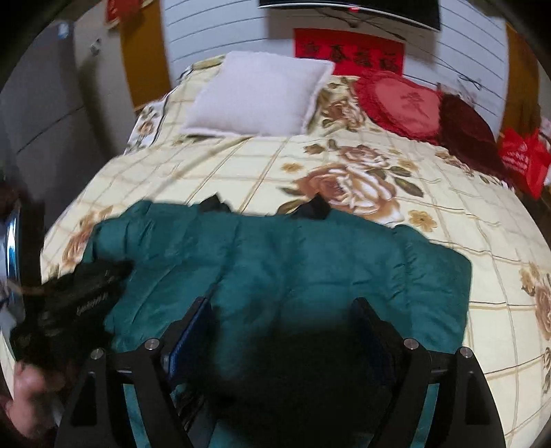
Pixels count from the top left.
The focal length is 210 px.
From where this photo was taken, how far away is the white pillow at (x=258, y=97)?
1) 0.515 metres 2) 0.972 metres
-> 1
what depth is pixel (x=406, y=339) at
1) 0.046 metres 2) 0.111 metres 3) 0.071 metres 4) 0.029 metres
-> 3
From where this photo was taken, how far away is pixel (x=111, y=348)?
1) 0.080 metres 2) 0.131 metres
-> 2
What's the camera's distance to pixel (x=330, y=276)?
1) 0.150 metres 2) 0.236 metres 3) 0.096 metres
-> 1
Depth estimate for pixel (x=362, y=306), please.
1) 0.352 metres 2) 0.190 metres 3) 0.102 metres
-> 3
